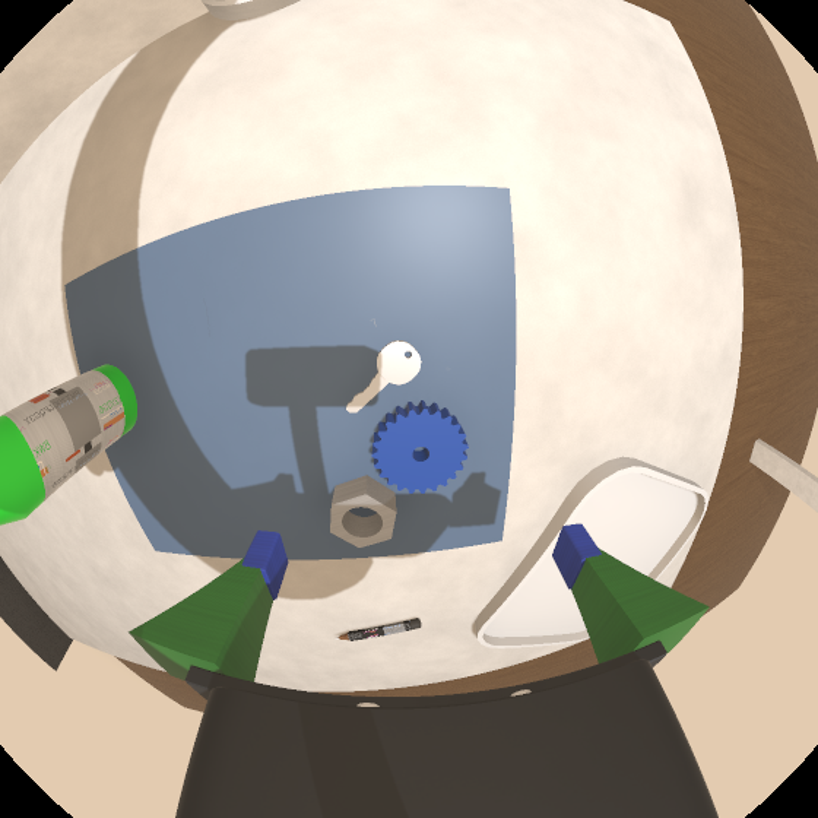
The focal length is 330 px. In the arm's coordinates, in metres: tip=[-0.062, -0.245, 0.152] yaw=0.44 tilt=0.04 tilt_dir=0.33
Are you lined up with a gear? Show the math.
Gear: at (419, 434)
Going straight down, the gripper lands at: (409, 457)
Gap right in the image ≈ 0.005 m
Gap up in the image ≈ 0.014 m
Image right, in the arm's axes = (cos(yaw), sin(yaw)) = (cos(0.44), sin(0.44)) = (0.905, 0.426)
Image up, in the arm's axes = (-sin(yaw), cos(yaw)) = (-0.426, 0.905)
Move = gap right × image right + gap up × image up = 0.005 × (0.905, 0.426) + 0.014 × (-0.426, 0.905) = (-0.001, 0.015) m
Target = tip + move = (-0.062, -0.245) + (-0.001, 0.015) = (-0.063, -0.230) m
Length of the move = √((-0.001)² + 0.015²) = 0.015 m
Lined up (within 0.02 m)? 0.015 < 0.02, so yes
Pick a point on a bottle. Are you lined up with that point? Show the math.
Bottle: at (60, 436)
Going straight down, the gripper lands at: (409, 457)
Gap right in the image ≈ -0.185 m
Gap up in the image ≈ 0.039 m
Image right, in the arm's axes = (cos(yaw), sin(yaw)) = (cos(0.44), sin(0.44)) = (0.905, 0.426)
Image up, in the arm's axes = (-sin(yaw), cos(yaw)) = (-0.426, 0.905)
Move = gap right × image right + gap up × image up = -0.185 × (0.905, 0.426) + 0.039 × (-0.426, 0.905) = (-0.184, -0.044) m
Target = tip + move = (-0.062, -0.245) + (-0.184, -0.044) = (-0.246, -0.289) m
Length of the move = √((-0.184)² + (-0.044)²) = 0.189 m
Lined up (within 0.02 m)? 0.189 ≥ 0.02, so no
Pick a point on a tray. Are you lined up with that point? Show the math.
Tray: at (618, 526)
Going straight down, the gripper lands at: (409, 457)
Gap right in the image ≈ 0.190 m
Gap up in the image ≈ -0.092 m
Image right, in the arm's axes = (cos(yaw), sin(yaw)) = (cos(0.44), sin(0.44)) = (0.905, 0.426)
Image up, in the arm's axes = (-sin(yaw), cos(yaw)) = (-0.426, 0.905)
Move = gap right × image right + gap up × image up = 0.190 × (0.905, 0.426) + (-0.092) × (-0.426, 0.905) = (0.211, -0.002) m
Target = tip + move = (-0.062, -0.245) + (0.211, -0.002) = (0.149, -0.247) m
Length of the move = √(0.211² + (-0.002)²) = 0.211 m
Lined up (within 0.02 m)? 0.211 ≥ 0.02, so no
